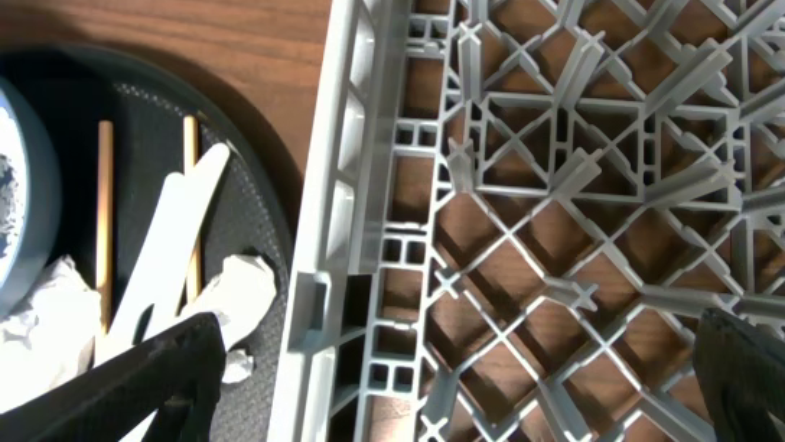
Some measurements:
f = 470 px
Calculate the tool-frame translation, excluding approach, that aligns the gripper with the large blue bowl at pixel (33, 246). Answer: left by 8.9 in / down by 2.5 in
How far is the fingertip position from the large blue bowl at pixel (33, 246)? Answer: 10.8 in
